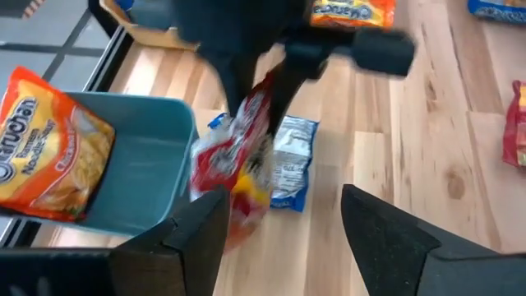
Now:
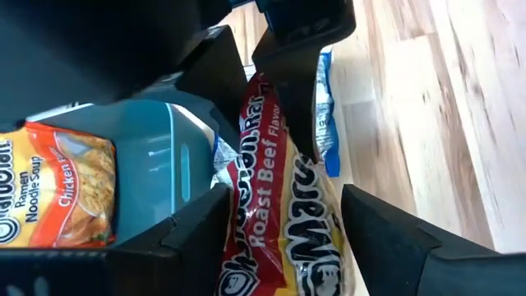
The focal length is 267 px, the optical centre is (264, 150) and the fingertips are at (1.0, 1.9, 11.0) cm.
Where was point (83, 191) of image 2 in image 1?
[78, 163]
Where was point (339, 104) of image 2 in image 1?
[314, 162]
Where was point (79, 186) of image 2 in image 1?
[76, 158]
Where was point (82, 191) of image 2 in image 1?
[77, 164]
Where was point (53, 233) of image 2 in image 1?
[38, 190]
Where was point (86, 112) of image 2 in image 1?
[103, 99]
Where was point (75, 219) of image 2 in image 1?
[62, 185]
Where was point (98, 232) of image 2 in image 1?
[73, 205]
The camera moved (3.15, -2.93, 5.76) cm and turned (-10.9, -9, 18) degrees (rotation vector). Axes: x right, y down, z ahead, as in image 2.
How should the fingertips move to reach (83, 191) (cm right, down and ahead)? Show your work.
Same point in image 1: (78, 163)
Lens distortion: small
With the camera's turn undone = (78, 163) rotated by (10.9, 9, -18) degrees = (140, 159)
Shift in x = 140 − 83 = 57 px
Pixels from centre = 140 − 264 = -124 px
Depth = (focal length × move right − pixels from centre × move ahead) ÷ shift = (267 × 3.15 − (-124) × 5.76) ÷ 57 = (841.05 − (-714.24)) ÷ 57 = 1555.29 ÷ 57 = 27.3 cm
Right of the camera ≈ -18.7 cm
Down from the camera ≈ 4.2 cm
From the fingertips = (right, down, depth) − fingertips = (-18.7, 4.2, 27.3) − (1.0, 1.9, 11.0) = (-19.7, 2.3, 16.3) cm
Between the fingers? no
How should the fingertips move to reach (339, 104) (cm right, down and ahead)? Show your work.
Same point in image 1: (314, 162)
Lens distortion: small
With the camera's turn undone = (314, 162) rotated by (10.9, 9, -18) degrees = (353, 87)
Shift in y = 87 − 104 = -17 px
Pixels from centre = 87 − 150 = -63 px
Depth = (focal length × move down − pixels from centre × move ahead) ÷ shift = (267 × (-2.93) − (-63) × 5.76) ÷ (-17) = (-782.31 − (-362.88)) ÷ (-17) = -419.43 ÷ (-17) = 24.7 cm
Right of the camera = (x − centre x) × depth ÷ focal length = (339 − 264) × 24.7 ÷ 267 = 6.9 cm
Down from the camera = (y − centre y) × depth ÷ focal length = (104 − 150) × 24.7 ÷ 267 = -4.3 cm
From the fingertips = (right, down, depth) − fingertips = (6.9, -4.3, 24.7) − (1.0, 1.9, 11.0) = (5.9, -6.2, 13.7) cm
Between the fingers? no
